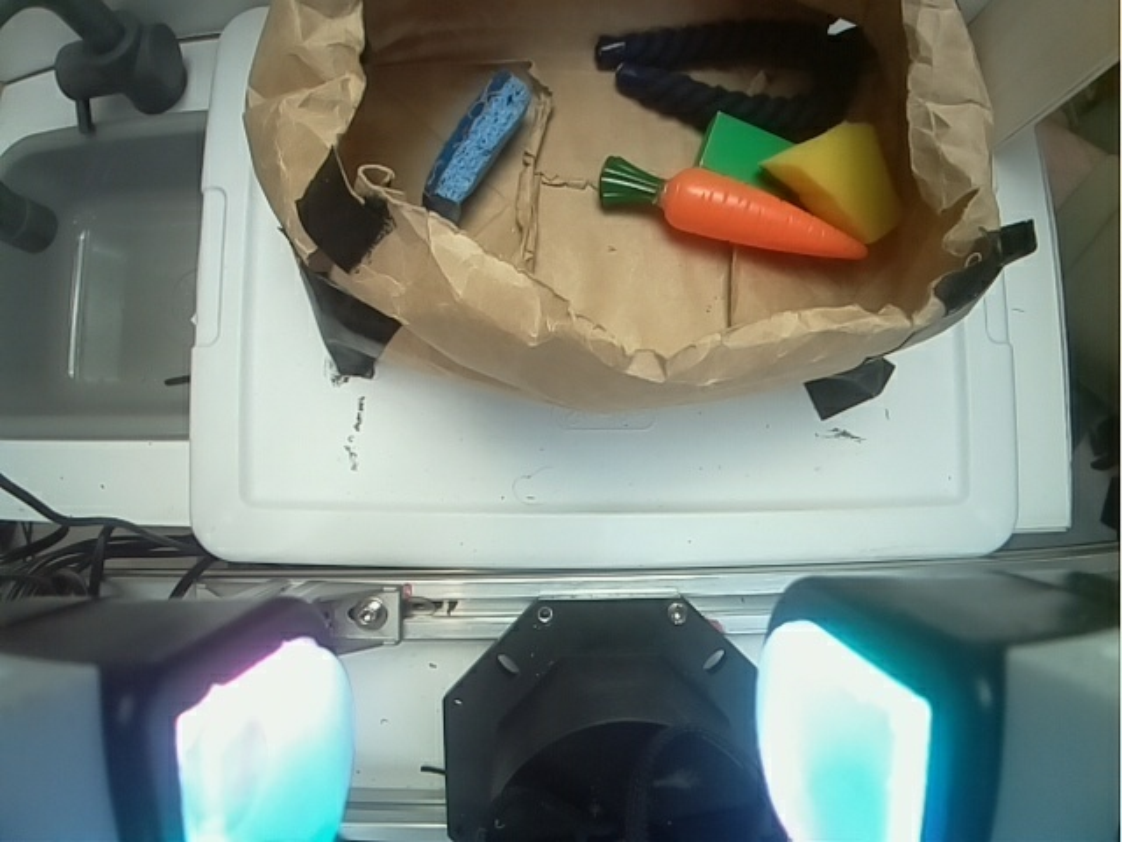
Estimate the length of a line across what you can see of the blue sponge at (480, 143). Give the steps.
Actual size ≈ 2.4 cm
Endpoints: (454, 127), (498, 155)
Size in pixels = √((498 - 454)² + (155 - 127)²) = 52 px
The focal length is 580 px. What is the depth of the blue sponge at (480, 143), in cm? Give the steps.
Depth = focal length · actual size / size in pixels = 580 · 2.4 / 52 = 26.8 cm
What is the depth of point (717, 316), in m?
0.29
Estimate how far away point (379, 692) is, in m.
0.28
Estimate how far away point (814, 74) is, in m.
0.28
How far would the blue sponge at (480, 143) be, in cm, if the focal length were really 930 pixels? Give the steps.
Depth = focal length · actual size / size in pixels = 930 · 2.4 / 52 = 42.9 cm
